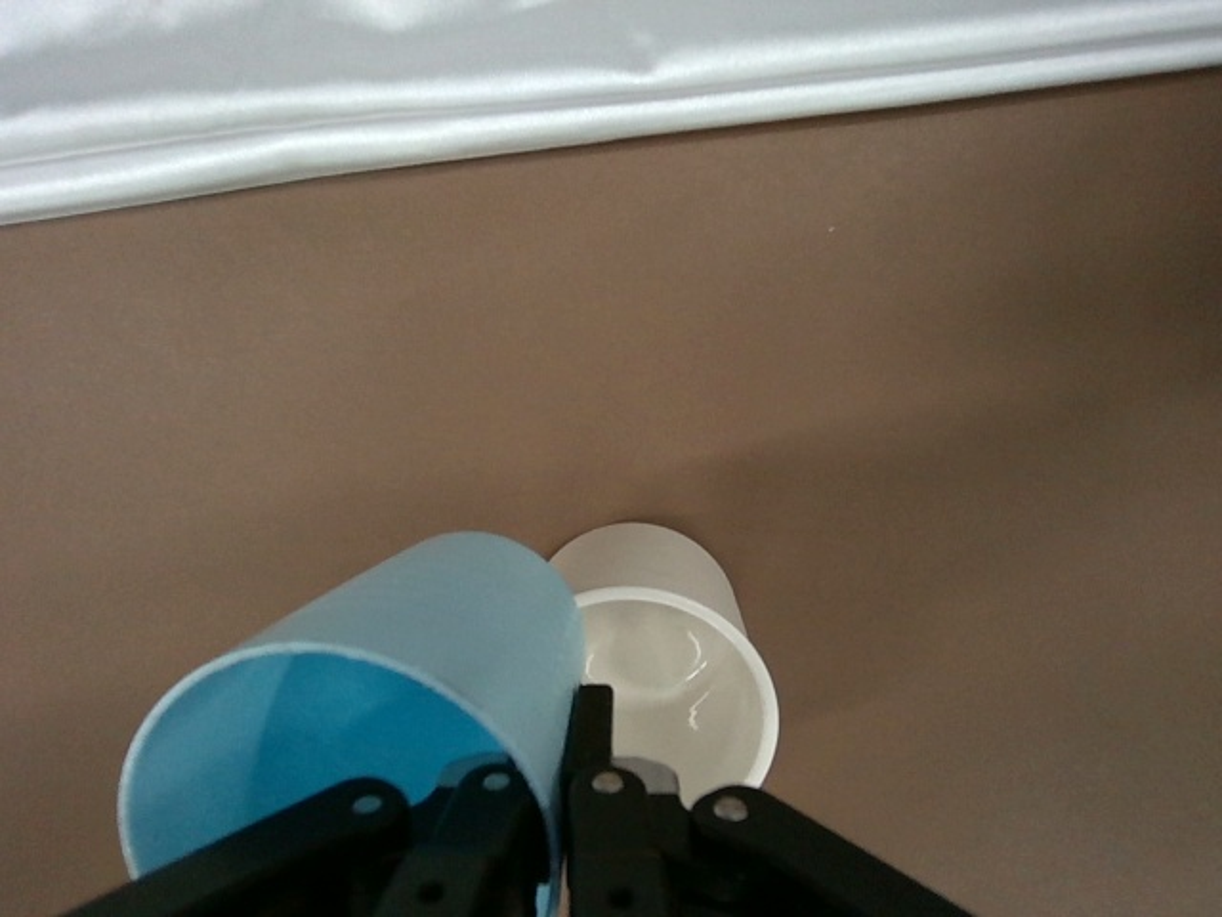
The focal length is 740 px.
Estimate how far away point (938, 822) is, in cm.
33.0
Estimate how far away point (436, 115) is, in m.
0.27
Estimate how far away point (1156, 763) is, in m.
0.32
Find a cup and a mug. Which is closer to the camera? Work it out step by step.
Cup: at (363, 709), depth: about 17.9 cm
Mug: at (669, 660), depth: about 30.6 cm
Depths: 17.9 < 30.6
Answer: cup
